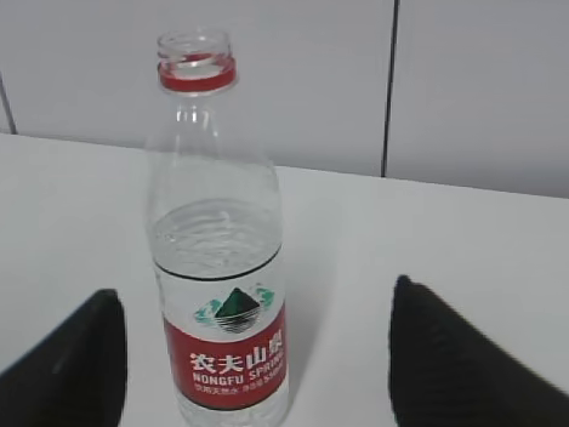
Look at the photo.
What's the camera depth reading for the bottle at 221,292?
A) 53.2cm B) 27.1cm
B
Tell me how far into the scene the point at 259,320 sits, measured from the camera.
A) 60.8cm B) 13.6cm C) 128.7cm D) 28.7cm
D
Where along the depth axis is the point at 551,43, counting from the camera?
A) 49.6cm B) 87.6cm
A
From where this photo was taken, how far away is the point at 506,394?
A) 2.5cm B) 4.5cm C) 1.4cm D) 8.0cm
D
Would the point at 508,87 be more than 100cm from the camera in this shot?
A) No B) Yes
A
Could you figure out which of the point at 438,178 and the point at 205,166 is farther away?
A) the point at 205,166 B) the point at 438,178
B
Let me check the distance from the bottle at 221,292 to the point at 195,78.
A) 9.9cm B) 5.7cm
A
Quick one: depth of the point at 195,78?
A) 78.9cm B) 52.1cm C) 34.4cm D) 22.7cm
D
